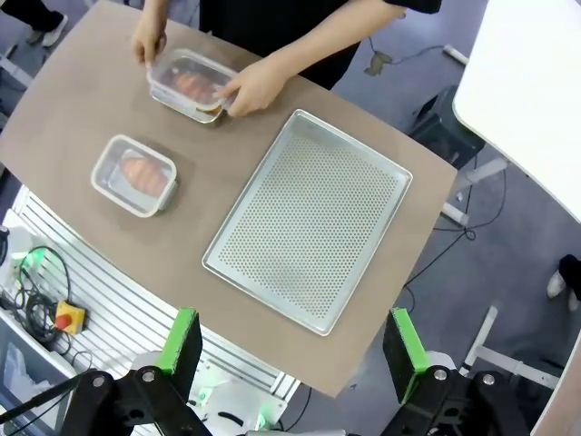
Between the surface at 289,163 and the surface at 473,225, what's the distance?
approx 1.354m
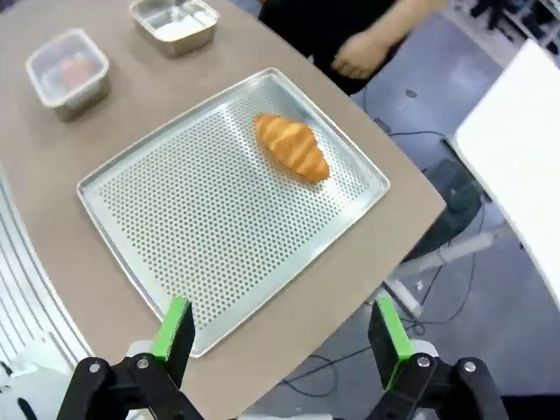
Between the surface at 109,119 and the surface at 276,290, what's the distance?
approx 0.390m
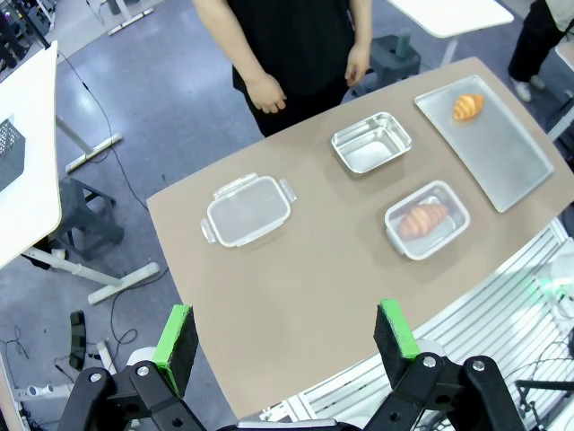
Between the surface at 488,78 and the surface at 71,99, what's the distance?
approx 2.958m
